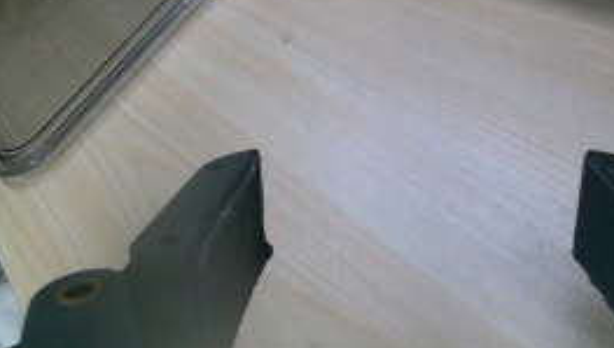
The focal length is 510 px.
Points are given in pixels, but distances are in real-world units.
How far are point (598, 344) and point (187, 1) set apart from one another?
233mm

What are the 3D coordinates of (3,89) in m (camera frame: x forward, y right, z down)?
(0.311, -0.171, -0.048)

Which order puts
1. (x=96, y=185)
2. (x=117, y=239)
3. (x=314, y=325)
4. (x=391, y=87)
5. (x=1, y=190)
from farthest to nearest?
(x=1, y=190)
(x=96, y=185)
(x=117, y=239)
(x=391, y=87)
(x=314, y=325)

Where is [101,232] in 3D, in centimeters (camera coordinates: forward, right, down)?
(21.6, -8.1, 2.3)

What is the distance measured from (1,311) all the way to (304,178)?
10.11 inches

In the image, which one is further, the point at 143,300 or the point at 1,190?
the point at 1,190

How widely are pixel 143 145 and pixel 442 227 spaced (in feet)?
0.461

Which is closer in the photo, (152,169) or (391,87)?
(391,87)

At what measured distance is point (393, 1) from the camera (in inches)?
7.64

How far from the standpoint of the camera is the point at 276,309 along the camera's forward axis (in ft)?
0.525

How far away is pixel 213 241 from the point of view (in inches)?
2.95

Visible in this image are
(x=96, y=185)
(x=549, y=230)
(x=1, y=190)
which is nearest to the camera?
(x=549, y=230)

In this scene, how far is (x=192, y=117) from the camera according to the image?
0.726 feet

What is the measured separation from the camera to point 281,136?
191 mm

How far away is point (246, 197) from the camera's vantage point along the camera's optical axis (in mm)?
91

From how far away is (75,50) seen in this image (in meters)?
0.294

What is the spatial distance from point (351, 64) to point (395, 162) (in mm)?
49

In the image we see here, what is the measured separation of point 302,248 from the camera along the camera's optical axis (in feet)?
0.541

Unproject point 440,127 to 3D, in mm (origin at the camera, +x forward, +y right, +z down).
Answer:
(158, 43, -15)

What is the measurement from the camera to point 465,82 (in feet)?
0.527

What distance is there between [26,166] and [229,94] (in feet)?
0.356

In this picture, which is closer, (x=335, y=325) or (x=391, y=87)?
(x=335, y=325)

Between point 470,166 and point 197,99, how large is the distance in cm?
12.7
